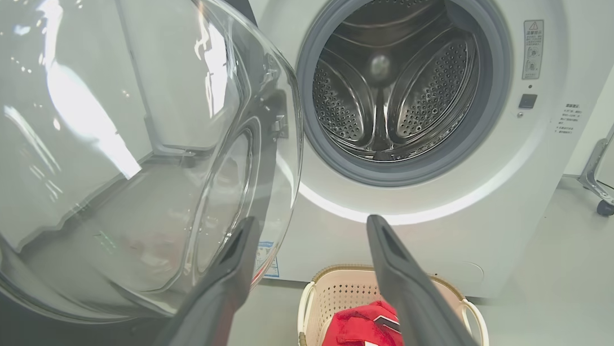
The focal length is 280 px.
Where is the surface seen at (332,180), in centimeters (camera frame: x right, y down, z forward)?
(5.1, 1.7, 52.4)

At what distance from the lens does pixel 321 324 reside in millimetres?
525

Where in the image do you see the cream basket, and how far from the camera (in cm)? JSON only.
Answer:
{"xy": [342, 288], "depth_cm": 54.7}

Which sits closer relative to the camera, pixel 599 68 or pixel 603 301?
pixel 599 68

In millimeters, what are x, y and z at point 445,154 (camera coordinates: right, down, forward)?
(235, -30, 465)

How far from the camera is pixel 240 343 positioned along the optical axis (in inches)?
21.23

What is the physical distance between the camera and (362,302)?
55.5 cm

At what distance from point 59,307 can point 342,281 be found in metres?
0.457

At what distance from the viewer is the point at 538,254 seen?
29.34 inches

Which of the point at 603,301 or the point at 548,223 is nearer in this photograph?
the point at 603,301

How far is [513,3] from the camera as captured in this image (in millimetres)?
348

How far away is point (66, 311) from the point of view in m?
0.173

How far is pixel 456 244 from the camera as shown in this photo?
1.729 feet

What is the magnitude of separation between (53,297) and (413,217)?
0.507 meters

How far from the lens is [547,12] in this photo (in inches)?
13.53

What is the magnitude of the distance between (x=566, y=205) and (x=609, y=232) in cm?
14.8

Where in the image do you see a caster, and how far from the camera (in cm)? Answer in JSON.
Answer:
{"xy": [606, 209], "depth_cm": 87.6}

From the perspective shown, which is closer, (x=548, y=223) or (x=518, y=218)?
(x=518, y=218)

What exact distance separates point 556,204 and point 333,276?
3.022ft

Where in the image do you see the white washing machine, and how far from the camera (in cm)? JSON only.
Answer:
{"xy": [511, 192], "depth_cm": 45.8}
